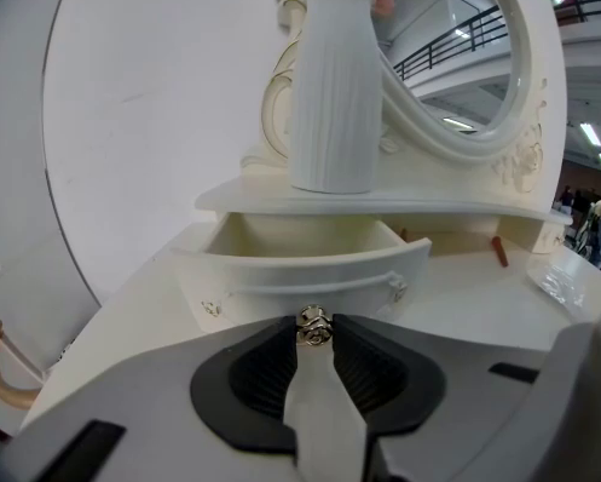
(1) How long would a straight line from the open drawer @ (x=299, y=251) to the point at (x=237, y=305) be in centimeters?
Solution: 8.3 centimetres
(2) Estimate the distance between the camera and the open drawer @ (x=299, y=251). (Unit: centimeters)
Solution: 17.6 centimetres
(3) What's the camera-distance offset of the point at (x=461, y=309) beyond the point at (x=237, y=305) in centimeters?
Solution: 2.9 centimetres
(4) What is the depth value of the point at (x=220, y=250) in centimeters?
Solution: 13.9 centimetres
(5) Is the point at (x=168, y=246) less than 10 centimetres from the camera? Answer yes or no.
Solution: No
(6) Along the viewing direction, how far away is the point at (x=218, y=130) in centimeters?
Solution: 24.3 centimetres
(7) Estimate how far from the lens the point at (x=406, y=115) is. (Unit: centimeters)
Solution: 19.9 centimetres
